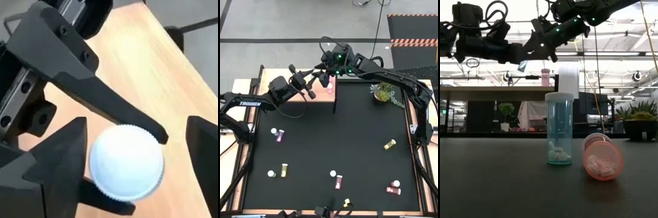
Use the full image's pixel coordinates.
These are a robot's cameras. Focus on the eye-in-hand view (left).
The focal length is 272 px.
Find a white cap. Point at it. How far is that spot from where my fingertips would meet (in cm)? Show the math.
Where the fingertips would meet: pixel (136, 126), depth ≈ 10.9 cm
White cap: pixel (126, 163), depth ≈ 9.6 cm
Ahead = object depth − fingertip depth = 9.6 − 10.9 = -1.3 cm
Right of the fingertips ≈ -0.5 cm
Down from the fingertips ≈ 1.1 cm
Straight-line distance = √(ahead² + right² + down²) = √((-1.3)² + (-0.5)² + 1.1²) = 1.8 cm
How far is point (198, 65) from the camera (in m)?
1.69
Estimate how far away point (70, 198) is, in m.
0.08
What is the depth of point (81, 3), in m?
0.17
